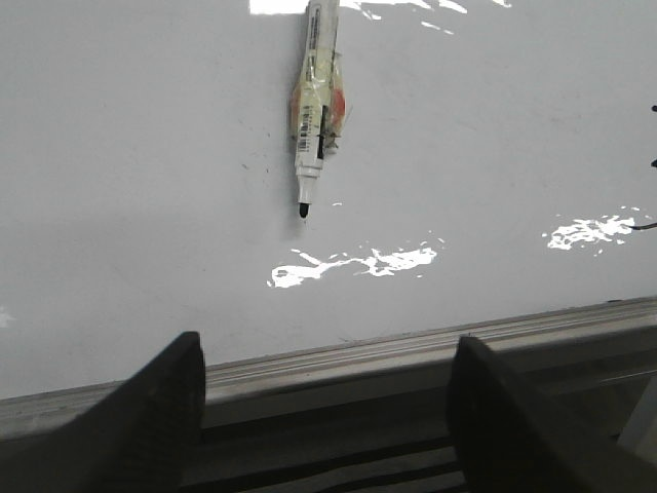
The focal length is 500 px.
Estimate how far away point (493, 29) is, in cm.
30.0
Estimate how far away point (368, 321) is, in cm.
28.1
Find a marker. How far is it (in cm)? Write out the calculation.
Pixel: (318, 100)
Edges: (292, 108), (343, 108)
Size in the image = 343 - 292 = 51 px
True size ≈ 2.8 cm
Distance from the camera = focal length · true size / size in the image = 500 · 2.8 / 51 = 27.5 cm
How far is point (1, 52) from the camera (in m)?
0.260
